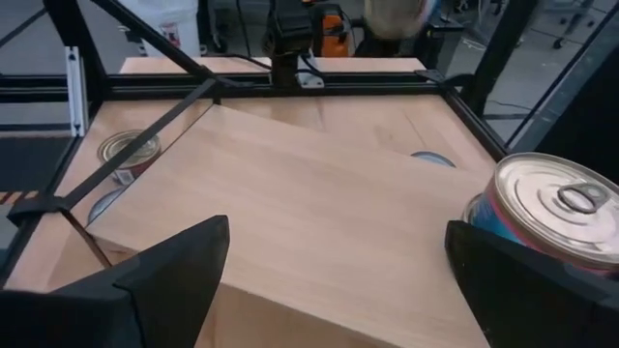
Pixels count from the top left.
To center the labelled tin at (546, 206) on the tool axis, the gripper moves 13.2 centimeters to the right and 2.7 centimeters down.
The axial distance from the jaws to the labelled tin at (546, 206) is 7.4 centimeters.
